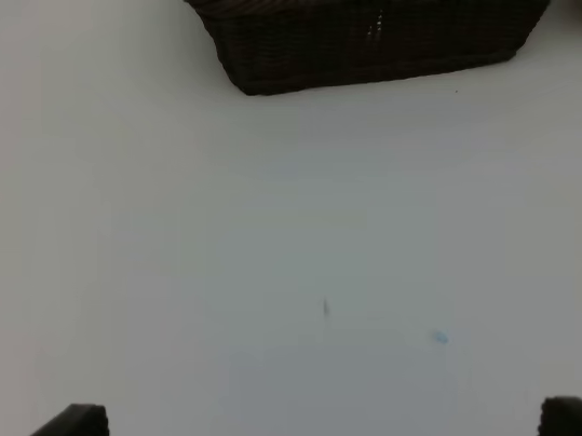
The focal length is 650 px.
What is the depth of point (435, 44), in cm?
51.5
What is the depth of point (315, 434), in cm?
36.7
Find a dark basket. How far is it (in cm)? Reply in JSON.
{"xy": [278, 45], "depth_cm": 48.1}
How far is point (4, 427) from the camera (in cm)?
36.9
